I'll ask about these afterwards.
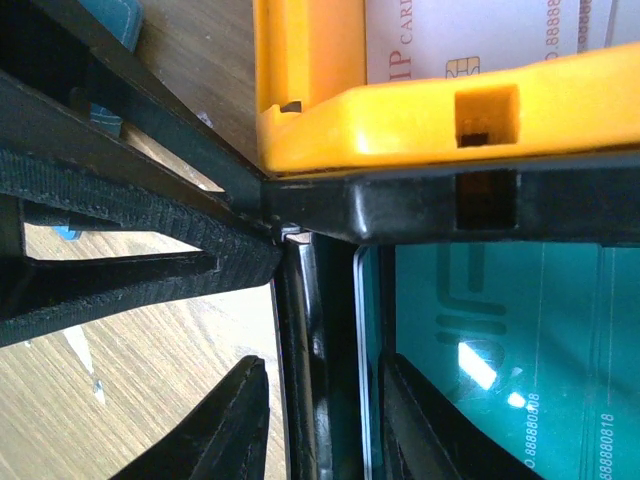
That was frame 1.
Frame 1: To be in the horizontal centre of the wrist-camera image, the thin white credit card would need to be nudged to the left.
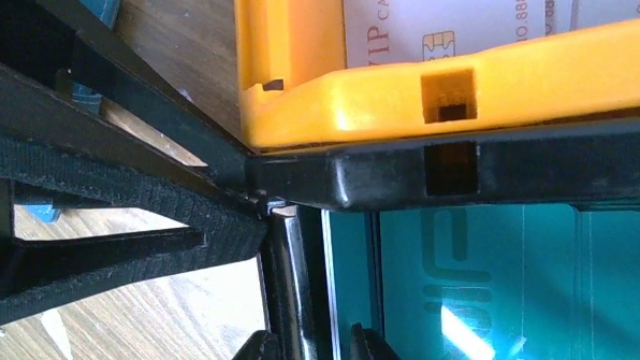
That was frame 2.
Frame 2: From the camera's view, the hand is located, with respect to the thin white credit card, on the left.
